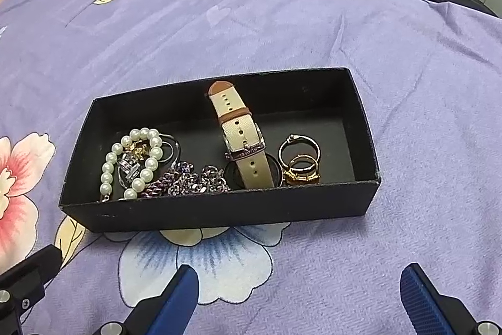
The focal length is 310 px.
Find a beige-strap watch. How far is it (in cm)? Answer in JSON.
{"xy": [244, 141], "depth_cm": 15.6}
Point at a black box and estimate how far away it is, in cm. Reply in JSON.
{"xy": [316, 103], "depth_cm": 22.8}
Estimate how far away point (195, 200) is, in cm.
15.5
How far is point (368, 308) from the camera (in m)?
0.159
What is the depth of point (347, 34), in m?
0.290
